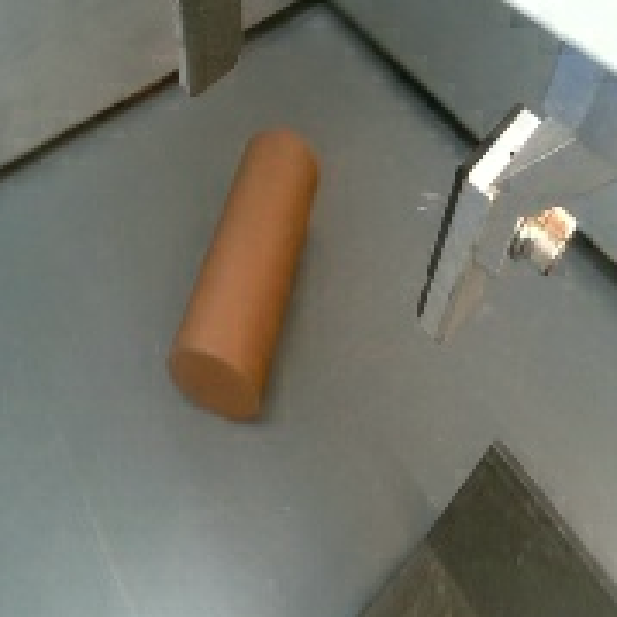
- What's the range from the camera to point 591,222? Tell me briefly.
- 27.9 cm.
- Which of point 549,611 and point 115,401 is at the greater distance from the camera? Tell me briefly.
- Point 115,401 lies farther out.
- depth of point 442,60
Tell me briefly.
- It's roughly 32.4 cm from the lens.
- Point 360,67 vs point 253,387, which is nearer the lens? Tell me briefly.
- Point 253,387 sits closer.
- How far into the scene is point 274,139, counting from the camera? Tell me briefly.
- I'd say 26.0 cm.
